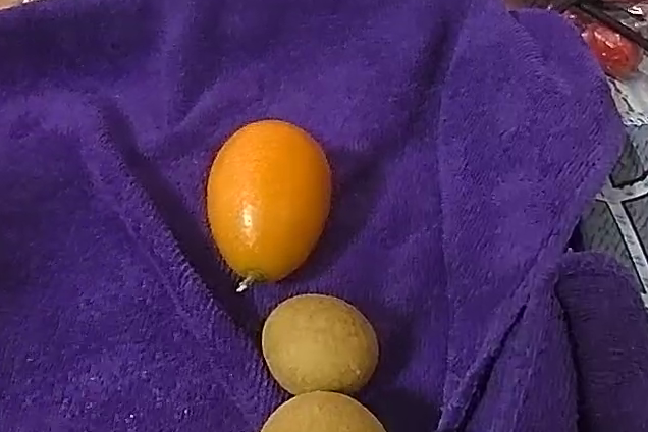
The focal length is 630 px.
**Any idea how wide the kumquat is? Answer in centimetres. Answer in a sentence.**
I'd put it at 3.2 cm.

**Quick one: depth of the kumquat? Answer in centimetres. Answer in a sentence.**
The depth is 14.5 cm.

